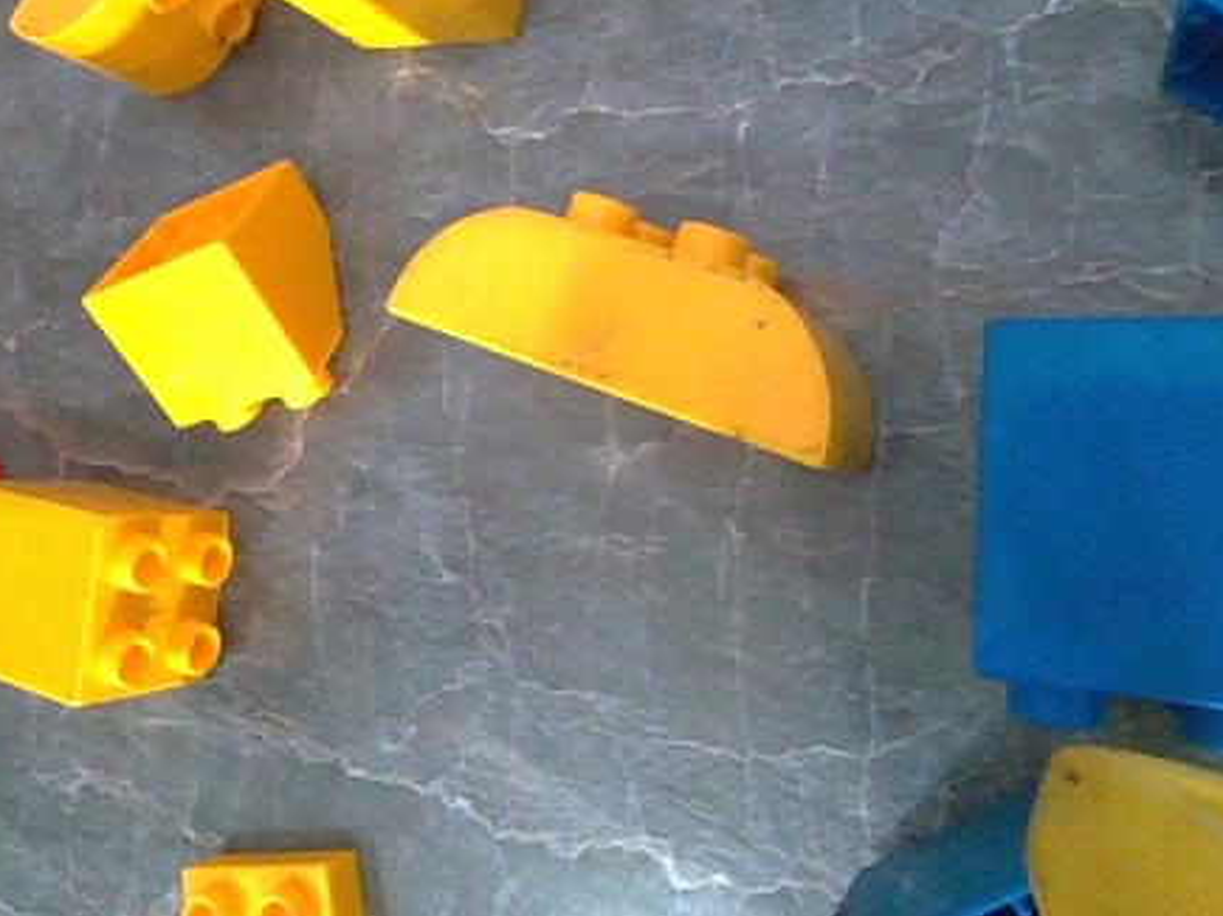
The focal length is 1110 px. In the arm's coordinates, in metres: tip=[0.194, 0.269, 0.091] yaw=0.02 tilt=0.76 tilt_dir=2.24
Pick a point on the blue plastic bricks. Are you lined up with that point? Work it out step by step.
Blue plastic bricks: at (1162, 520)
Where the gripper would land if it went straight down: (742, 692)
Error right in the picture ≈ 0.052 m
Error up in the picture ≈ 0.024 m
Picture right, in the arm's axes = (cos(yaw), sin(yaw)) = (cos(0.02), sin(0.02)) = (1.000, 0.020)
Picture up, in the arm's axes = (-sin(yaw), cos(yaw)) = (-0.020, 1.000)
Move = error right * picture right + error up * picture up = 0.052 * (1.000, 0.020) + 0.024 * (-0.020, 1.000) = (0.052, 0.025) m
New position = tip + move = (0.194, 0.269) + (0.052, 0.025) = (0.246, 0.294) m
Distance to move = sqrt(0.052^2 + 0.025^2) = 0.058 m
Lined up (within 0.02 m)? 0.058 >= 0.02, so no
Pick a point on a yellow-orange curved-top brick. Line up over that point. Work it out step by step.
Yellow-orange curved-top brick: at (641, 319)
Where the gripper would land if it went straight down: (742, 692)
Error right in the picture ≈ -0.001 m
Error up in the picture ≈ 0.049 m
Picture right, in the arm's axes = (cos(yaw), sin(yaw)) = (cos(0.02), sin(0.02)) = (1.000, 0.020)
Picture up, in the arm's axes = (-sin(yaw), cos(yaw)) = (-0.020, 1.000)
Move = error right * picture right + error up * picture up = -0.001 * (1.000, 0.020) + 0.049 * (-0.020, 1.000) = (-0.002, 0.049) m
New position = tip + move = (0.194, 0.269) + (-0.002, 0.049) = (0.192, 0.318) m
Distance to move = sqrt((-0.002)^2 + 0.049^2) = 0.049 m
Already lined up (within 0.02 m)? 0.049 >= 0.02, so no
